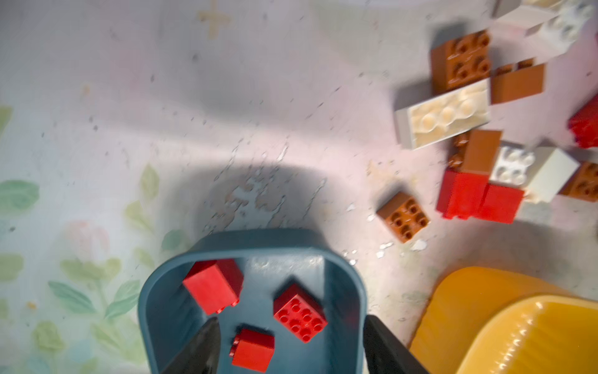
Suppose someone pokes the brown brick at (459, 61) so it slides right in the picture; does it go away from the centre or toward the centre of the frame? Answer in JSON.
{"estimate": "away from the centre"}
To push the cream curved plastic brick at (445, 116) out of the shot without it ever being centred, should the camera turn right or left? Answer in JSON.
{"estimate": "left"}
If y increases upward from the bottom of the image, is the y of the brown brick at (459, 61) minus the y of the small red lego at (297, 310) positive or negative? Answer in JSON.
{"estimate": "positive"}
If this photo were rotated a full 360 degrees, would the brown brick at (459, 61) end up to the left or right of the small red lego at (297, 310)? Answer in JSON.
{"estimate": "right"}
Would nudging the cream curved plastic brick at (445, 116) a little to the left in the camera's view make the gap between the cream curved plastic brick at (445, 116) and the gripper smaller or larger? Answer in JSON.
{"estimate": "smaller"}
